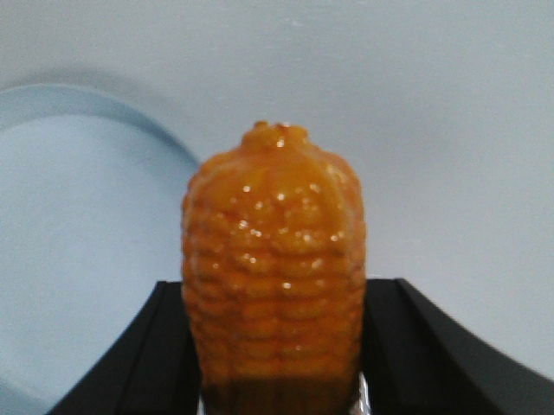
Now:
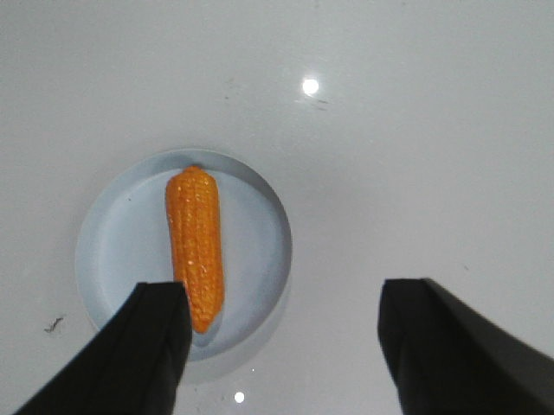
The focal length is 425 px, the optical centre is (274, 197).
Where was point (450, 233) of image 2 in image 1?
[541, 166]
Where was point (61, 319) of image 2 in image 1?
out of view
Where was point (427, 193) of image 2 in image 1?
[495, 92]
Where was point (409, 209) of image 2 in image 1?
[460, 130]
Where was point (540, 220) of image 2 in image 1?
out of view
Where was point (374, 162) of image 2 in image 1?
[390, 46]
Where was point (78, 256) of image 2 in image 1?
out of view
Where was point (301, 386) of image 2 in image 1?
out of view
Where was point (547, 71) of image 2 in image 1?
out of view
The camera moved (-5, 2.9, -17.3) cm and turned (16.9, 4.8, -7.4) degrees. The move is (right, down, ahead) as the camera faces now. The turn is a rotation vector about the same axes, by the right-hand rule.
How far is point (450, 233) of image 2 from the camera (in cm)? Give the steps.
Match in image 1: (541, 166)
Lens distortion: small
With the camera's turn undone = (541, 166) rotated by (-16.9, -4.8, 7.4) degrees = (495, 324)
Parallax in y = 324 - 233 = 91 px
Pixels from centre = 324 - 197 = 127 px
Depth = (focal length * move down - pixels from centre * move ahead) / parallax = (425 * 2.9 - 127 * (-17.3)) / 91 = (1232.5 - (-2197.1)) / 91 = 3429.6 / 91 = 37.7 cm
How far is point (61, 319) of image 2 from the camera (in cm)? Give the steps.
Match in image 1: out of view, so can't triangulate
Depth ≈ 36.5 cm
